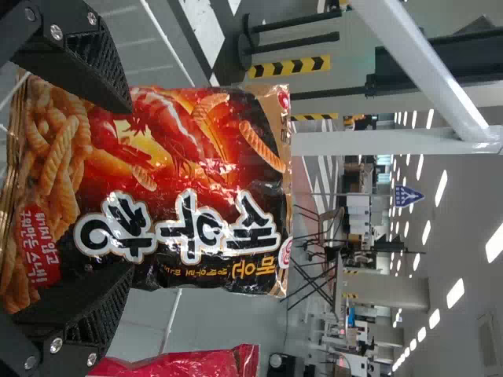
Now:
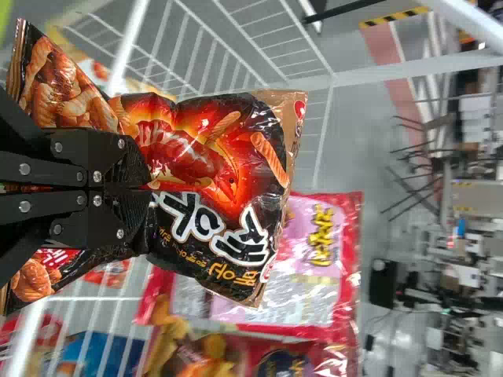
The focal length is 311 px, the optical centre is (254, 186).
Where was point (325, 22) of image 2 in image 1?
hidden
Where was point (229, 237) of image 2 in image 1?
moved
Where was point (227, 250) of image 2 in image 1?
moved
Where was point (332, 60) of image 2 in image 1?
hidden
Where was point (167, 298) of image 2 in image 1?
out of view
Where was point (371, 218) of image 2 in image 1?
[269, 307]
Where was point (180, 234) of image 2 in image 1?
moved
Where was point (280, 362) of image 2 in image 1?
out of view
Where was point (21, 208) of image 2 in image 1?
out of view
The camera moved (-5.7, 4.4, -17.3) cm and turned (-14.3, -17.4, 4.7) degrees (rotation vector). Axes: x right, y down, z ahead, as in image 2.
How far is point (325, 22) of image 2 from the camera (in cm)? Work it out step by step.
Same point in image 1: hidden, so can't triangulate
Estimated depth ≈ 260.4 cm
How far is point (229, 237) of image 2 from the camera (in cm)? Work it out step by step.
Same point in image 1: it moved, so can't triangulate
Estimated depth ≈ 17.0 cm
